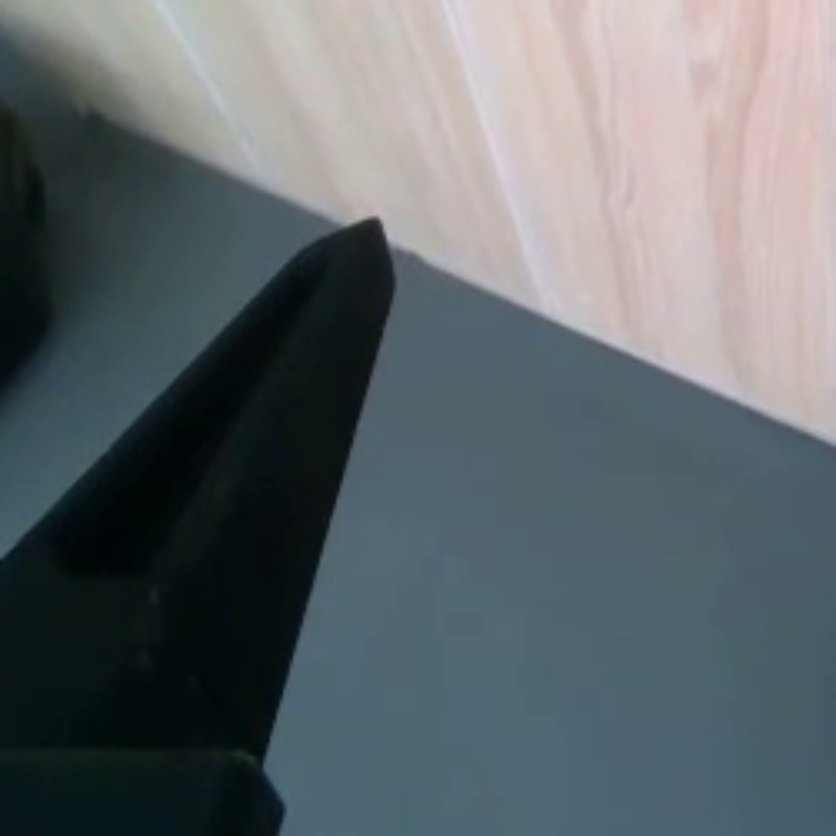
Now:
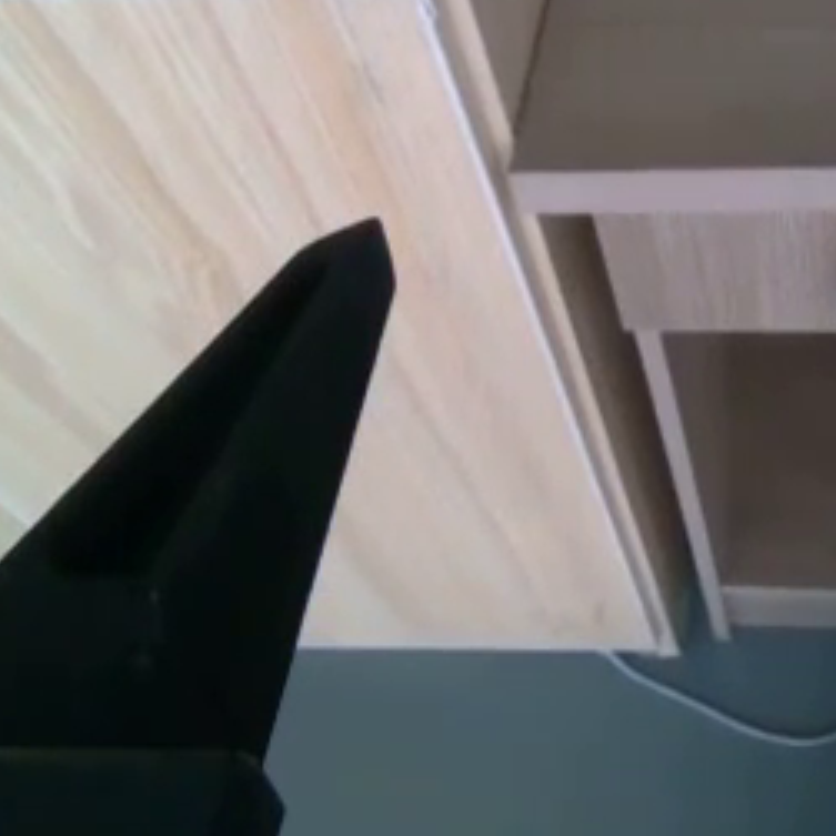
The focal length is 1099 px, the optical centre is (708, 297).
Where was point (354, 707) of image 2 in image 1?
[647, 426]
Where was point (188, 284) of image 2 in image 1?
out of view
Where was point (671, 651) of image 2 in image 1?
out of view
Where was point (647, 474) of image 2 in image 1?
out of view
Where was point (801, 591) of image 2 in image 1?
out of view
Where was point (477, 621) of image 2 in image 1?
[789, 378]
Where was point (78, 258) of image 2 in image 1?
out of view
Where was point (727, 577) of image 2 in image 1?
out of view
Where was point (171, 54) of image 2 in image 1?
out of view
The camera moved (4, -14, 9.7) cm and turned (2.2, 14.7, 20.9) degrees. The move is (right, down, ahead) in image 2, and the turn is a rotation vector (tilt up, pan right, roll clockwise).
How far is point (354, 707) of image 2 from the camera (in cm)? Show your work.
In image 1: (647, 426)
Lens distortion: small
Corrected for the turn = (647, 426) rotated by (-2.2, -14.7, -20.9) degrees = (421, 541)
Shift in y = 541 - 707 = -166 px
Pixels from centre = 541 - 297 = 244 px
Depth = (focal length * move down - pixels from centre * move ahead) / shift = (1099 * (-14) - 244 * 9.7) / (-166) = (-15386 - 2366.8) / (-166) = -17752.8 / (-166) = 106.9 cm
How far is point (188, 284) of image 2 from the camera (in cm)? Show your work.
In image 1: out of view, so can't triangulate
Estimated depth ~ 56.1 cm
